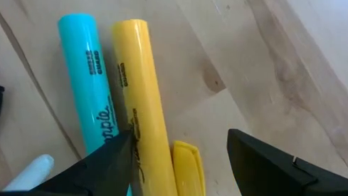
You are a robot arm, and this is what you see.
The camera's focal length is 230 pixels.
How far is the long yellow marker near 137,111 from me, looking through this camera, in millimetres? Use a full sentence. Along the camera's viewing axis, the long yellow marker near 137,111 is 107 mm out.
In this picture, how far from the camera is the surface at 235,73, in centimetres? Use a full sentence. The surface at 235,73 lies at roughly 12.7 cm from the camera.
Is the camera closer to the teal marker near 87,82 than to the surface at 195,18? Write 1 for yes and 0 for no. 1
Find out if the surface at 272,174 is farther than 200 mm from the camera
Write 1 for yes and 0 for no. 0
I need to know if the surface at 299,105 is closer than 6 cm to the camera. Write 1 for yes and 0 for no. 0
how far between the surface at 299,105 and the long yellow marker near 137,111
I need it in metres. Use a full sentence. The surface at 299,105 and the long yellow marker near 137,111 are 0.088 m apart.
